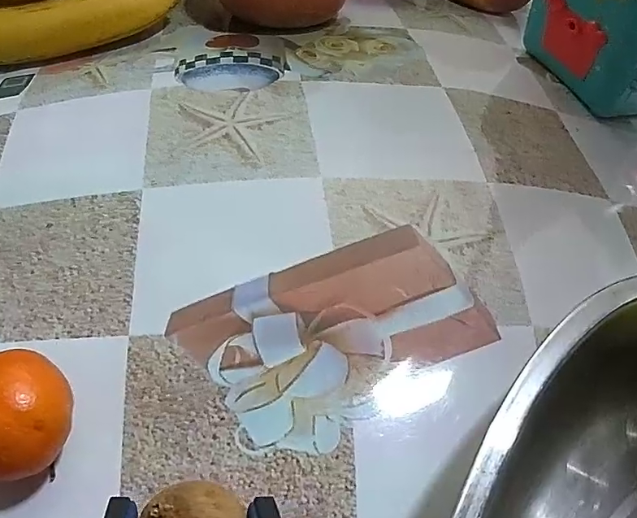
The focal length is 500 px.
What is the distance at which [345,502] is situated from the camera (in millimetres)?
124

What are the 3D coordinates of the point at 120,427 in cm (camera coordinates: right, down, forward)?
(-5.6, 4.8, 12.8)

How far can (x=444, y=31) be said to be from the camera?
26.8cm

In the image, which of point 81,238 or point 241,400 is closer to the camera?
point 241,400

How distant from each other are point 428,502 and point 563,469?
0.047 m

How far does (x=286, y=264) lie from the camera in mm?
164

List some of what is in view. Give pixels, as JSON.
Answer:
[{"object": "teal box", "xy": [603, 37]}]

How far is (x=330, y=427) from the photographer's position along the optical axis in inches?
5.31

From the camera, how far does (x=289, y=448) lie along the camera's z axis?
0.130 metres

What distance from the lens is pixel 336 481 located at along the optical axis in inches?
4.98

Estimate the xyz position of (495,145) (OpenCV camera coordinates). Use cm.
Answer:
(7.9, -5.2, 20.8)

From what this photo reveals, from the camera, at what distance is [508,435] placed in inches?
4.17

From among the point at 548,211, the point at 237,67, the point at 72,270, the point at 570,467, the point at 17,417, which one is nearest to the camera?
the point at 17,417

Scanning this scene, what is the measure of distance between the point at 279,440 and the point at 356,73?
17.1cm

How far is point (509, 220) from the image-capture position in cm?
18.4

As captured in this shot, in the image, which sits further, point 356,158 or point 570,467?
point 356,158

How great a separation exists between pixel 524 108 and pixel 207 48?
15.7 centimetres

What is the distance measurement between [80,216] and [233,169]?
0.197ft
